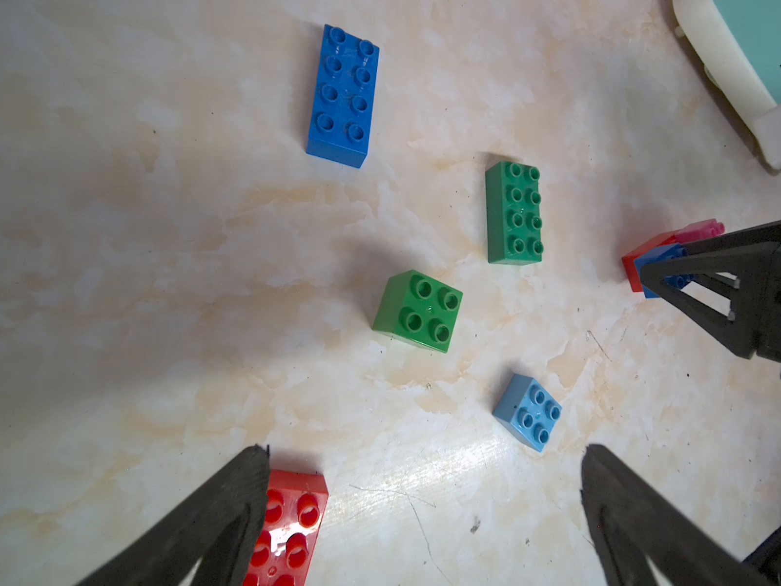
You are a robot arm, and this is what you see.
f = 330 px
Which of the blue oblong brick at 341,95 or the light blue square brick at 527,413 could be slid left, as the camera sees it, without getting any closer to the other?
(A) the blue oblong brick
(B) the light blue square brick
A

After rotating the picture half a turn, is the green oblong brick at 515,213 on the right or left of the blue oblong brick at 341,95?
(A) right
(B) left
B

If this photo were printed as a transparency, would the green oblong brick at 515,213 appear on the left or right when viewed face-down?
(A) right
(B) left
B

